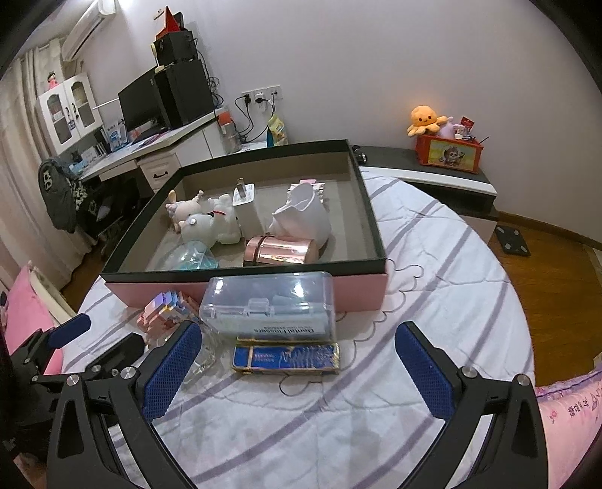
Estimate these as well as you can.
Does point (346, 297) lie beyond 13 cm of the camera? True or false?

True

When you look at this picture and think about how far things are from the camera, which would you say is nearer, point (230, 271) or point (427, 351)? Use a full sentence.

Out of point (230, 271) and point (427, 351), closest to the camera is point (427, 351).

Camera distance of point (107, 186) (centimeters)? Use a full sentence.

Relative to the camera, point (107, 186) sits at a depth of 127.8 cm.

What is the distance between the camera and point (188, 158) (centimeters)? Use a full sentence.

Point (188, 158) has a depth from the camera of 98.7 cm.

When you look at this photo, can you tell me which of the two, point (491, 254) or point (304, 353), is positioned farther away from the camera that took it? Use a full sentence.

Between point (304, 353) and point (491, 254), the one that lies farther from the camera is point (491, 254).

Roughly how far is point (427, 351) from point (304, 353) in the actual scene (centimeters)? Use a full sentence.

The Euclidean distance from point (427, 351) to point (304, 353) measures 9.4 cm.

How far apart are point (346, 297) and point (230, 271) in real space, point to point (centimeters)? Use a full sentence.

The actual distance between point (346, 297) and point (230, 271) is close to 8.6 cm.

